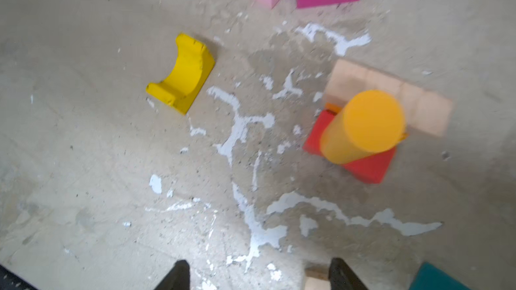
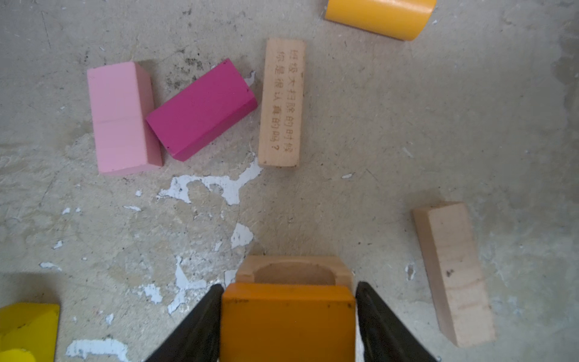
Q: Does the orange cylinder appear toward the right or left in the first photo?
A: Right.
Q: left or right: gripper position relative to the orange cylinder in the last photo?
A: Left.
